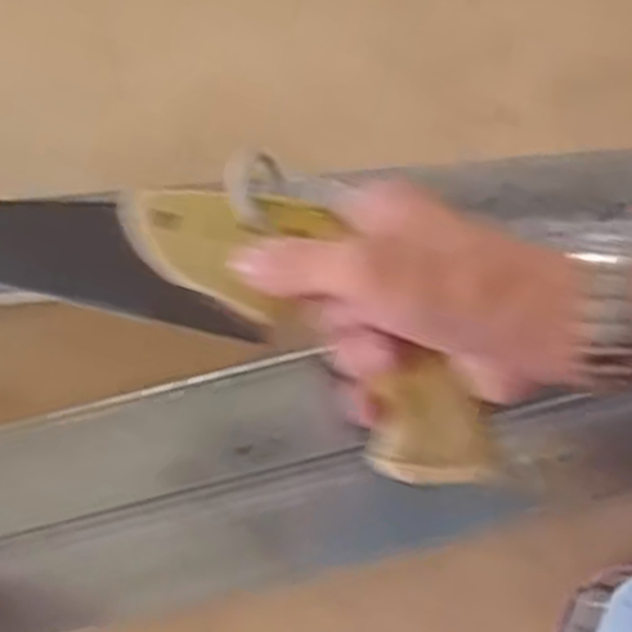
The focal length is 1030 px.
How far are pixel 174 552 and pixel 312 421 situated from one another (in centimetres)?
9.0

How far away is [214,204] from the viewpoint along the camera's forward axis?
0.44m

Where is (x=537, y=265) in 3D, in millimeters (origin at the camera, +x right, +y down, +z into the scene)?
(81, -18, 389)

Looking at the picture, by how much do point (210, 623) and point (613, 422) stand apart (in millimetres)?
212

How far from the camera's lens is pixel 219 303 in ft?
1.44

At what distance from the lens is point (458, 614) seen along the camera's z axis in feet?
1.65

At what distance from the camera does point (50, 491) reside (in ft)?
1.54

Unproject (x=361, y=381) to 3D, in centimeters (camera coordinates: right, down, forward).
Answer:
(1.8, 2.7, 43.0)

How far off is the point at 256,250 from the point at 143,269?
52mm

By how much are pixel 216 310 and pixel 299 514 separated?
0.366ft

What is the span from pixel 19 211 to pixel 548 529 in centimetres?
28.8

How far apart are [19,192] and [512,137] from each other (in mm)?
263

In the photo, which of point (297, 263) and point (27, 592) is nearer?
point (297, 263)

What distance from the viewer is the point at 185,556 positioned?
48.0cm

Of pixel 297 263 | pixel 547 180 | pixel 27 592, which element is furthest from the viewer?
pixel 547 180

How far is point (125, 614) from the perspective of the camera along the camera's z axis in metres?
0.48

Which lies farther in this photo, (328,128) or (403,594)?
(328,128)

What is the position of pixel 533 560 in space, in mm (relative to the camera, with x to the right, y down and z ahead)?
(103, 117, 502)

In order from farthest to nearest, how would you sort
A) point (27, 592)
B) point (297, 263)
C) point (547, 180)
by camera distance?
point (547, 180) → point (27, 592) → point (297, 263)

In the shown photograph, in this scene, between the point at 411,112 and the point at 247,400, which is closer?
the point at 247,400

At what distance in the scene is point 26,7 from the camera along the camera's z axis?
0.54 meters

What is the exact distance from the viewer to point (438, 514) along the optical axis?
19.39 inches

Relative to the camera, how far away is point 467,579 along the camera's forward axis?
0.50 m
